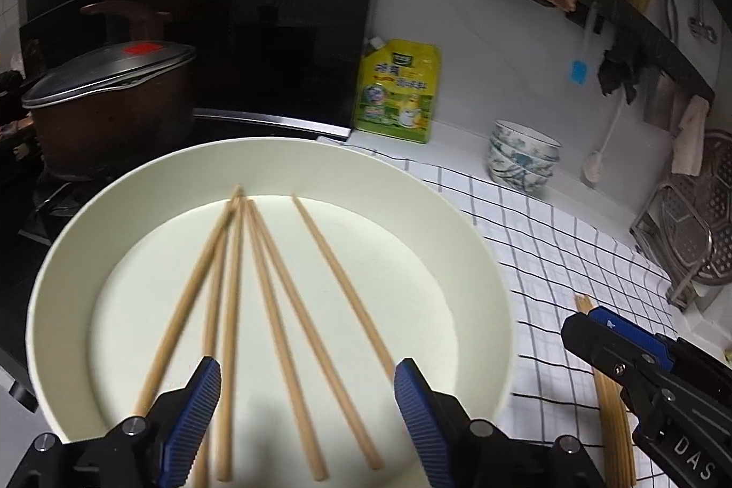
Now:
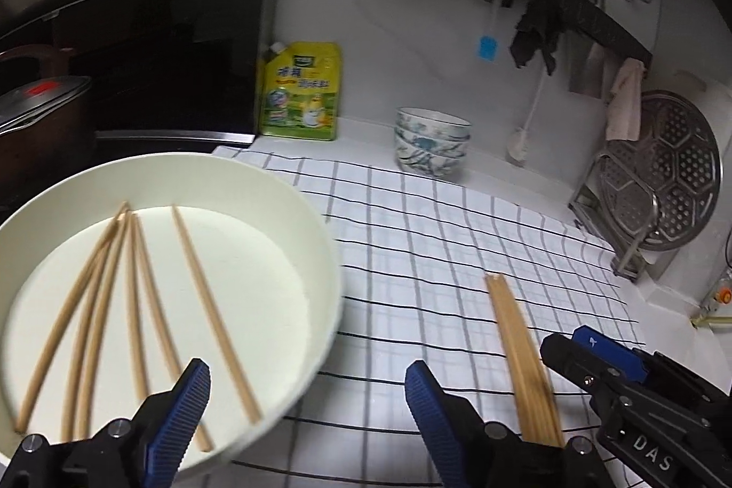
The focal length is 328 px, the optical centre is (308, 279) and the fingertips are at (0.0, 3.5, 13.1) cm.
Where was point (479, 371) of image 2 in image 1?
[575, 386]
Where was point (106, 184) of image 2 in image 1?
[218, 163]
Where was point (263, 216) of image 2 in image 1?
[398, 219]
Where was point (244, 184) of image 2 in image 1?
[377, 181]
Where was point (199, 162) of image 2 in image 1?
[326, 151]
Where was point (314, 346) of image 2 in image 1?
[466, 361]
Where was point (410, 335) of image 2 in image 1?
[525, 350]
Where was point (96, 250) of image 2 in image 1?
[215, 235]
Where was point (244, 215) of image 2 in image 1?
[373, 215]
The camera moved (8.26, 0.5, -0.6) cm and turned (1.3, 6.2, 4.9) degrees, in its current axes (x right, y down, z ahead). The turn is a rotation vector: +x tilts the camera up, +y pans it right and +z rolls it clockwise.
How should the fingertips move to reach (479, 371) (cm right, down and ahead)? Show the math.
Same point in image 1: (575, 386)
Lens distortion: too large to triangulate
Depth by eye ≈ 24.0 cm
Right of the camera ≈ 14.4 cm
Down from the camera ≈ 7.7 cm
From the fingertips = (right, down, depth) - fingertips = (14.4, 7.7, 24.0) - (0.0, 3.5, 13.1) = (14.4, 4.2, 10.9) cm
Would the fingertips close on that exact spot? no
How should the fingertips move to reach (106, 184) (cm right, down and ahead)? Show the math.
Same point in image 1: (218, 163)
Lens distortion: too large to triangulate
Depth by eye ≈ 26.4 cm
Right of the camera ≈ -19.6 cm
Down from the camera ≈ -9.2 cm
From the fingertips = (right, down, depth) - fingertips = (-19.6, -9.2, 26.4) - (0.0, 3.5, 13.1) = (-19.6, -12.7, 13.3) cm
Would the fingertips close on that exact spot? no
